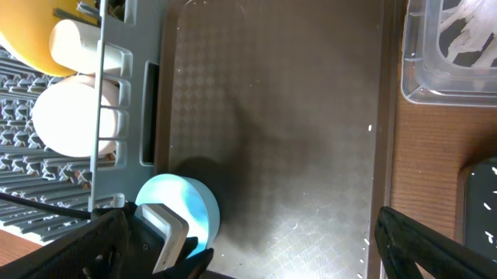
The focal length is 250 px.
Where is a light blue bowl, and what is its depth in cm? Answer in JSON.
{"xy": [180, 192], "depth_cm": 31.7}
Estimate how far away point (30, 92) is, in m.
0.48
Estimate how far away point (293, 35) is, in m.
0.30
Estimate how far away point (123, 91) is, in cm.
32.8
